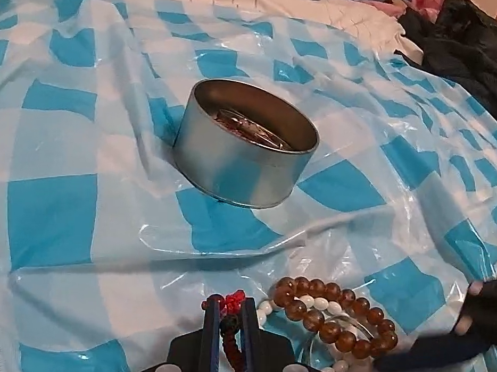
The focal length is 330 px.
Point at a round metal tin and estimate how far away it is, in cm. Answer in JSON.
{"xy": [246, 151], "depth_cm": 19.2}
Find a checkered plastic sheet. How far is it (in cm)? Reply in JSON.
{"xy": [15, 220], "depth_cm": 16.1}
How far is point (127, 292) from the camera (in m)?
0.16
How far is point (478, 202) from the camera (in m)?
0.34
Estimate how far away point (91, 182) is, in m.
0.17
